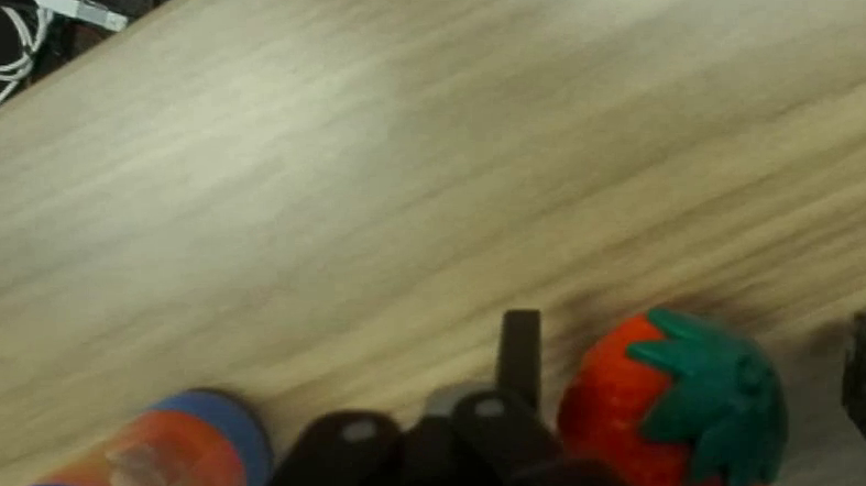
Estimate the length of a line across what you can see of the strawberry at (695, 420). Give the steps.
True size ≈ 4.4 cm
Endpoints: (593, 345), (776, 479)
Size in the image = √((776 − 593)² + (479 − 345)²) = 227 px
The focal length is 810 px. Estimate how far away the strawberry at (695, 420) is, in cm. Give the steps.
Depth = focal length × true size ÷ size in the image = 810 × 4.4 ÷ 227 = 15.7 cm
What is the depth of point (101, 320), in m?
0.194
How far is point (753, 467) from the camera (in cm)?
15.3
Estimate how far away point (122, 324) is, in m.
0.194
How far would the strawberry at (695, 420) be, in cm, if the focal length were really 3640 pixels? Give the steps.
Depth = focal length × true size ÷ size in the image = 3640 × 4.4 ÷ 227 = 70.6 cm
